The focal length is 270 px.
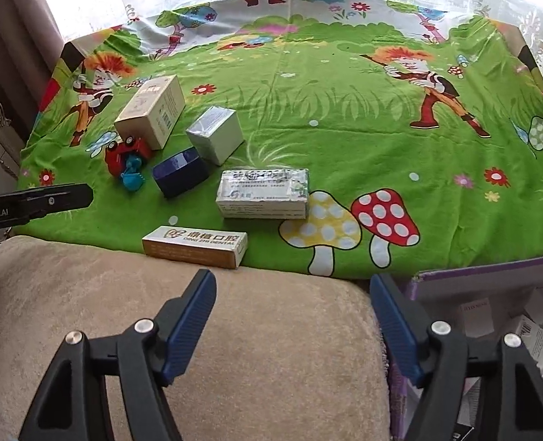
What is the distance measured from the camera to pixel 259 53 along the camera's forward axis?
406 mm

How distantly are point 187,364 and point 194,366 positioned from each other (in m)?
0.04

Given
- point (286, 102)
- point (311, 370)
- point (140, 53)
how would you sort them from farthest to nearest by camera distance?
point (140, 53) > point (286, 102) > point (311, 370)

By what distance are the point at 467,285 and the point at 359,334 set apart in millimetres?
128

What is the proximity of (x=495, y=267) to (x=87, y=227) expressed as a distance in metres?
0.40

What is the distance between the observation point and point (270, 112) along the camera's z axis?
29.7cm

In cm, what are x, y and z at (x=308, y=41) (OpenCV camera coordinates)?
(6.4, -33.6, 41.9)

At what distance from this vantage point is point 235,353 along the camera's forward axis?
0.391ft

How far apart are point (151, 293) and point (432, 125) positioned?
0.32m

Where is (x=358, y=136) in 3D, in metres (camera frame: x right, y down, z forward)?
(0.090, -0.087, 0.260)

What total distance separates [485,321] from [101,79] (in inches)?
29.05

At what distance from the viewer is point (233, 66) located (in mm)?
387

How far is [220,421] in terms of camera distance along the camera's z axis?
9.0 centimetres

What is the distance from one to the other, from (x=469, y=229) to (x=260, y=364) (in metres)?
0.20

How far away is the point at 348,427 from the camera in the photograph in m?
0.10

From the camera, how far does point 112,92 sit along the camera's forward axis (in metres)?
0.42

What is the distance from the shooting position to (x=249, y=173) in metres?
0.22

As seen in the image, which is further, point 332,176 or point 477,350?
point 332,176

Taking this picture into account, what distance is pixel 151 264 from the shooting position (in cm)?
17.7

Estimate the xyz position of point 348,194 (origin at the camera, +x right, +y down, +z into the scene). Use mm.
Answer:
(66, -22, 224)

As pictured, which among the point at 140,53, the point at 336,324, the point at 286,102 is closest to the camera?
the point at 336,324

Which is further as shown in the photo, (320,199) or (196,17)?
(196,17)

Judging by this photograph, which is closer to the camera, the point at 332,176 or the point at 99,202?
the point at 332,176
